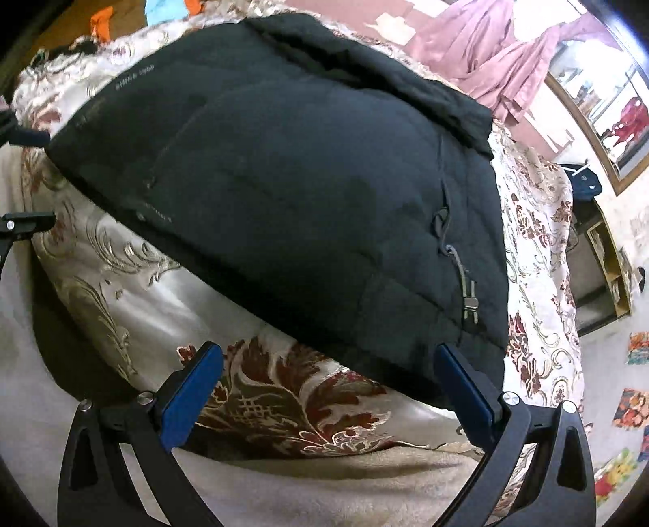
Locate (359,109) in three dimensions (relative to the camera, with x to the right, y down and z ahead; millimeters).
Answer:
(29, -141, 179)

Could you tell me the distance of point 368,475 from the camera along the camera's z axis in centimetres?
12.8

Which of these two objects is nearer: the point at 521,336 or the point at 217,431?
the point at 217,431

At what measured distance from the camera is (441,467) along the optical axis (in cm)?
12.2

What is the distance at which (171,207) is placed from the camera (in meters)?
0.12

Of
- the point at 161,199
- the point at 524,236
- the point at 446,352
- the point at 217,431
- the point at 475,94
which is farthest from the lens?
the point at 475,94

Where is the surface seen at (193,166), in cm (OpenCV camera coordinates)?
(-8.1, -6.6, 12.8)

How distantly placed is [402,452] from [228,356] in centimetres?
14.4

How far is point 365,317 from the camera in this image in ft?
0.42

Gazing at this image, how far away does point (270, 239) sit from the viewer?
123 millimetres

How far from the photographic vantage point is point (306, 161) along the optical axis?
14.1cm

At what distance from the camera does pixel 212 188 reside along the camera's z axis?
123 millimetres

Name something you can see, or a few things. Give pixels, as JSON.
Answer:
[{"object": "wooden shelf", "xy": [604, 260]}]

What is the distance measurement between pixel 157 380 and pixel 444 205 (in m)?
0.28

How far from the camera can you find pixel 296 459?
0.518ft

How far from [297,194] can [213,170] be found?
2.09 inches

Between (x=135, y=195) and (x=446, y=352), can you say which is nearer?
(x=446, y=352)

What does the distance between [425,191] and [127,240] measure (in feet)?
0.78
